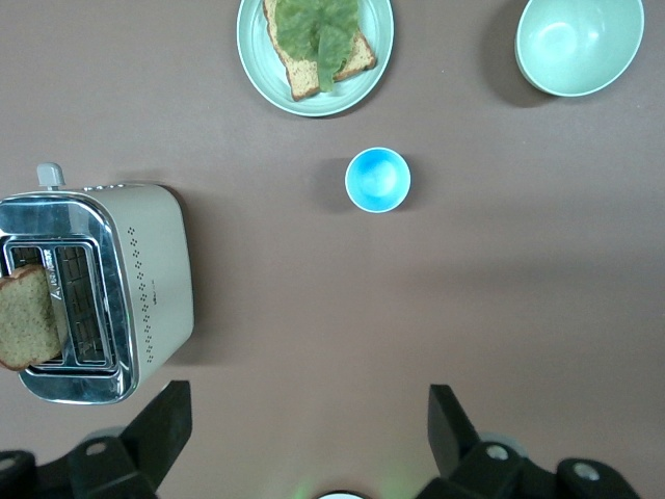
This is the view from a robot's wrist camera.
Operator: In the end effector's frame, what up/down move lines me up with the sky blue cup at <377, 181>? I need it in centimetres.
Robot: 12.7 cm up.
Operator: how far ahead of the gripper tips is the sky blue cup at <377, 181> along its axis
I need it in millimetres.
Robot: 405 mm.
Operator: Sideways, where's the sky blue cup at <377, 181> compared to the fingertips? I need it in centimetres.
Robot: 6.7 cm to the right.
